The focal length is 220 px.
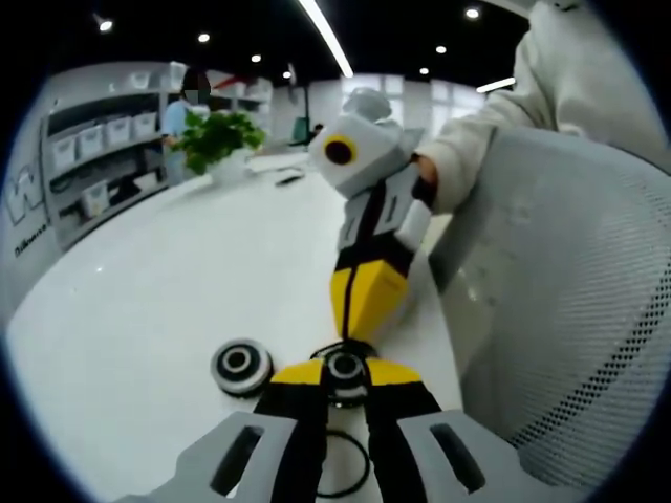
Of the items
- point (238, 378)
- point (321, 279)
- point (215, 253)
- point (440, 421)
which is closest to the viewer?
point (440, 421)

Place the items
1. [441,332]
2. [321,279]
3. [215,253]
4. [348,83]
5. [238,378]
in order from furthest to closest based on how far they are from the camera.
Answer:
1. [348,83]
2. [215,253]
3. [321,279]
4. [441,332]
5. [238,378]

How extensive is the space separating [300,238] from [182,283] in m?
0.17

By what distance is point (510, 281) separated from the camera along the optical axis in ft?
0.49

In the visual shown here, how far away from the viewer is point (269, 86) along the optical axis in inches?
134.36

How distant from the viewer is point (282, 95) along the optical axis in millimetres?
3758

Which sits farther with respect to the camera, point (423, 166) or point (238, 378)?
point (423, 166)

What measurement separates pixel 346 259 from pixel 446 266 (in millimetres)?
153

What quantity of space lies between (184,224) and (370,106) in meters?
0.45

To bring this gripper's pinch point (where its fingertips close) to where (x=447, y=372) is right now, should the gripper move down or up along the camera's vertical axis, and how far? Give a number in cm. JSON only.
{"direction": "down", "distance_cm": 2.2}

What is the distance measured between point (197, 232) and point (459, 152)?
431 millimetres

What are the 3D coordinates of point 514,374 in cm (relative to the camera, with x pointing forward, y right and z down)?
(10.8, 12.5, 8.4)

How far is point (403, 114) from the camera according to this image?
392.9cm

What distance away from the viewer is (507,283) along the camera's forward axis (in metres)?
0.15

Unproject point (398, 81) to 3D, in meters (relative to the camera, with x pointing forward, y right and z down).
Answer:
(3.602, 1.244, -3.820)

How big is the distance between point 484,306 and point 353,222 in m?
0.14

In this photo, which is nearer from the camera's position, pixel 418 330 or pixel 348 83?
pixel 418 330

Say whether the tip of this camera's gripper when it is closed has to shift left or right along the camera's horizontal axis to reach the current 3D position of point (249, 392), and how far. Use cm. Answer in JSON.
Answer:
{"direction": "left", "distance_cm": 5.9}

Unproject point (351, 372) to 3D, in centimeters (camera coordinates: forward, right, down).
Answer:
(11.7, 0.6, 6.6)

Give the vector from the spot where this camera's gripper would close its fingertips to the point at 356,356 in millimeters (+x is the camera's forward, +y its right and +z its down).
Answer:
(9, 6, 1)

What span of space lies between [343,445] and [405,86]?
538.4 centimetres

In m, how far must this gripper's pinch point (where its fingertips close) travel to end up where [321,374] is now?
0.03

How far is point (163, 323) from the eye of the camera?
16.3 centimetres

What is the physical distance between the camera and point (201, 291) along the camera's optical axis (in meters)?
0.21

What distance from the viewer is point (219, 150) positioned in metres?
0.61

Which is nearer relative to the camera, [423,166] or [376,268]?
[376,268]

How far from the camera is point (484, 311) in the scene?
0.17 m
